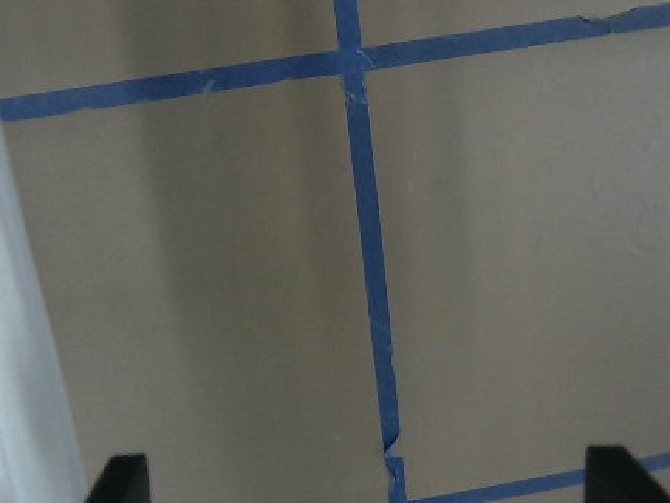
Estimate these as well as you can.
How much distance separates the camera from point <225, 483>? Answer in a sentence.
Answer:
The depth is 37.5 cm.
What's the z-distance of point <417, 183> from the camera? Tell me briefly.
Answer:
About 33.0 cm.
Guess how far point <214, 372> is from the lens. Tell me briefly.
Answer:
Close to 35.1 cm.
